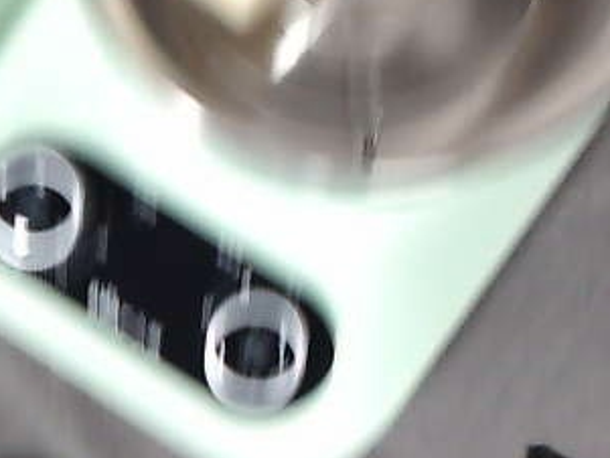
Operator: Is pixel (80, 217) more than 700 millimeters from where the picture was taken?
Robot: No
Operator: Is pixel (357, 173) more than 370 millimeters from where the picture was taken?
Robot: No
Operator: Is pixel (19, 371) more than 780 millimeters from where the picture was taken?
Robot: No
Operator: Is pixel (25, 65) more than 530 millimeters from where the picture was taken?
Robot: No
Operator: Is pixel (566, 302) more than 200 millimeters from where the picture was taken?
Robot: Yes
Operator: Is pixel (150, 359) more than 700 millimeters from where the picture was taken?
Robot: No
